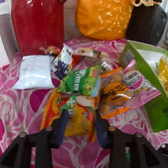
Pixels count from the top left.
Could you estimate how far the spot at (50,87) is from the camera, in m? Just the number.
0.147
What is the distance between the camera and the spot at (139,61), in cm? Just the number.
15.9
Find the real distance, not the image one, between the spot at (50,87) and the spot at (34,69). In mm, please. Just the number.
44
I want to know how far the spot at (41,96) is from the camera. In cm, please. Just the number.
14.4
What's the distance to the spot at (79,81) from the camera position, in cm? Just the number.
12.7
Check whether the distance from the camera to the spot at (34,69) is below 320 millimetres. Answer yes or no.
yes
